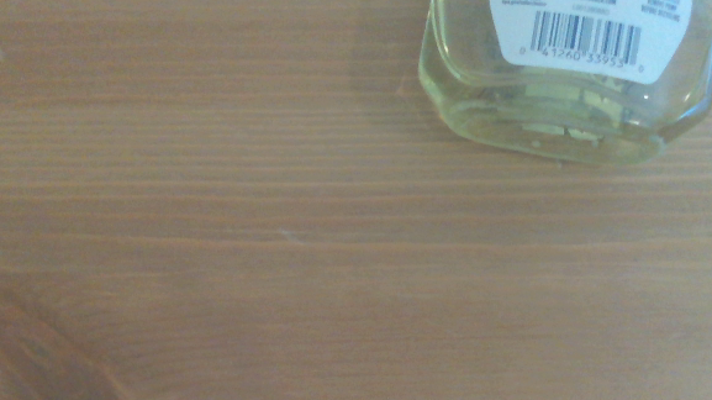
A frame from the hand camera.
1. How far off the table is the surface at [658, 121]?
3.2 centimeters.
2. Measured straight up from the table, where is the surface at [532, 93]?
3.4 centimeters.
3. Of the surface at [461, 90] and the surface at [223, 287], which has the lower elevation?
The surface at [223, 287].
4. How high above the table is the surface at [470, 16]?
3.0 centimeters.
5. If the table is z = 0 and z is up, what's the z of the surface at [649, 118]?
3.3 centimeters.
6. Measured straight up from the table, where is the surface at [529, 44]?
3.6 centimeters.
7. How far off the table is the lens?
20.9 centimeters.
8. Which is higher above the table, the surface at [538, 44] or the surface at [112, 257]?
The surface at [538, 44].
